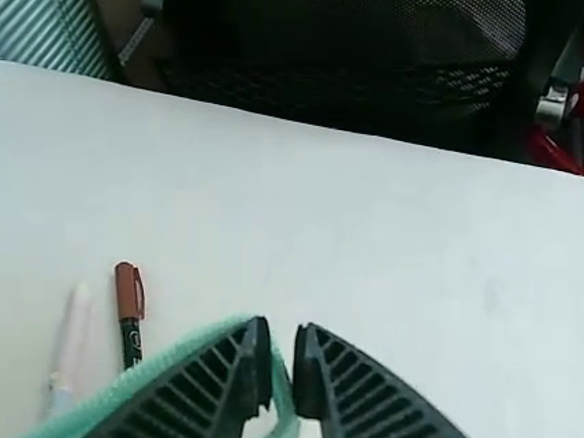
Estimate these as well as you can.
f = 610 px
distance from camera to the surface at <536, 290> (mm)? Just the number.
410

the depth at the surface at <452, 193> (mm)? Just the number.
465

What is the distance between the camera and the surface at <435, 375> (mm)? Just the number.
374

